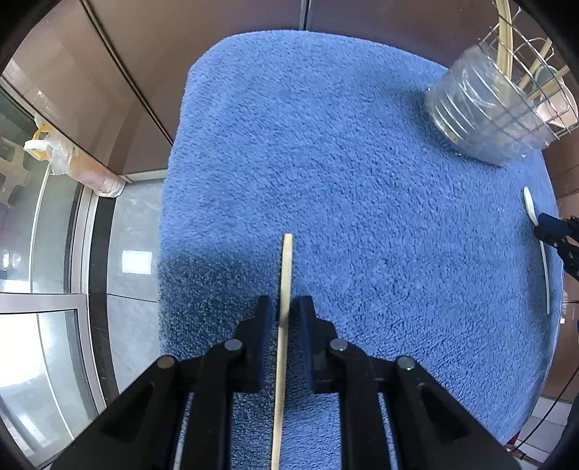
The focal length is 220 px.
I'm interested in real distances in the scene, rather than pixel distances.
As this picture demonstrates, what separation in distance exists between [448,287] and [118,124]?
559 mm

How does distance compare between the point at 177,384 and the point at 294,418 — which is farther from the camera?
the point at 294,418

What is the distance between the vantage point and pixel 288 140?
14.1cm

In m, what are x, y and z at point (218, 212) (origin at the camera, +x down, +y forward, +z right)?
(-0.019, 0.131, -0.042)

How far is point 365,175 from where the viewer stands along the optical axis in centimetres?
14.0

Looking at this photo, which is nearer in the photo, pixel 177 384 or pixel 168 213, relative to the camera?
pixel 177 384

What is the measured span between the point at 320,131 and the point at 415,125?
9.1 cm

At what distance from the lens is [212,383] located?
0.058 m

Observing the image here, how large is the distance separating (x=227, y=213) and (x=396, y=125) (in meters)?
0.150

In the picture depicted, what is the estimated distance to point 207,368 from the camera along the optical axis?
65 mm

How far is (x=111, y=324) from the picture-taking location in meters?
0.534

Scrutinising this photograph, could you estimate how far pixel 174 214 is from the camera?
13.0cm

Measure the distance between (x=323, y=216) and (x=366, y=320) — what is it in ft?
0.229

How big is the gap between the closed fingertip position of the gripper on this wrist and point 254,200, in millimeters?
64

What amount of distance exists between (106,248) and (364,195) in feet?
2.606

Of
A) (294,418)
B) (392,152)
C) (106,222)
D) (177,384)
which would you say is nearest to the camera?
(177,384)

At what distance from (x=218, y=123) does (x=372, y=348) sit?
188 mm

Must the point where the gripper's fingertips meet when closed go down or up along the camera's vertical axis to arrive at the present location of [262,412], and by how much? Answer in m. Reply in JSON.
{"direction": "down", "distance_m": 0.075}

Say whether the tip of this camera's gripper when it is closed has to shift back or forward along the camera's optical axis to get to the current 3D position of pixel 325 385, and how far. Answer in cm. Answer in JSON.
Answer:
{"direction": "back", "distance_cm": 6.7}

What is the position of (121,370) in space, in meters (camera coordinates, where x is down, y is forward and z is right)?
(0.439, 0.512, -0.574)

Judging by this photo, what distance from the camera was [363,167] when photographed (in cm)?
14.0

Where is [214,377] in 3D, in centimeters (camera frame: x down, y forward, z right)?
(4.5, 6.1, -2.4)

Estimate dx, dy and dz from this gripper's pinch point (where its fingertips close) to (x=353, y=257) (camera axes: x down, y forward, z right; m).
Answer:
(-0.026, 0.001, 0.041)

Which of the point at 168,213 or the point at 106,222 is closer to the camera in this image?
the point at 168,213

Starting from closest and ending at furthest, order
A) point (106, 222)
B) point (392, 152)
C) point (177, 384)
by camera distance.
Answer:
point (177, 384) < point (392, 152) < point (106, 222)

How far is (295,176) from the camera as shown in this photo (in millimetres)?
136

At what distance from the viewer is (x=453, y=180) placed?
0.144m
